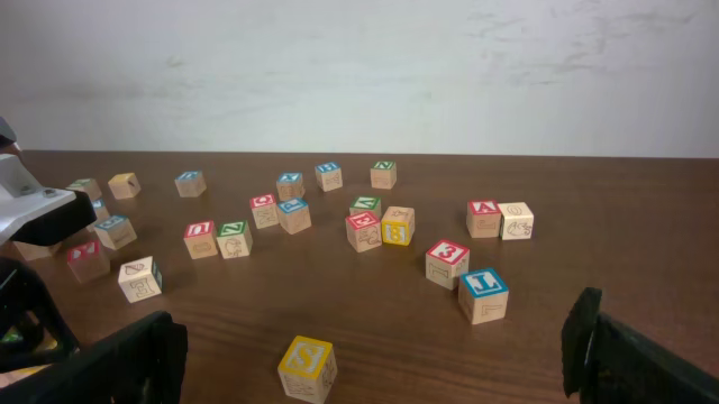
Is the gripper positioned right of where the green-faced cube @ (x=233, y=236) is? Yes
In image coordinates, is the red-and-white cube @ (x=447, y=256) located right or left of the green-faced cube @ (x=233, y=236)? Right
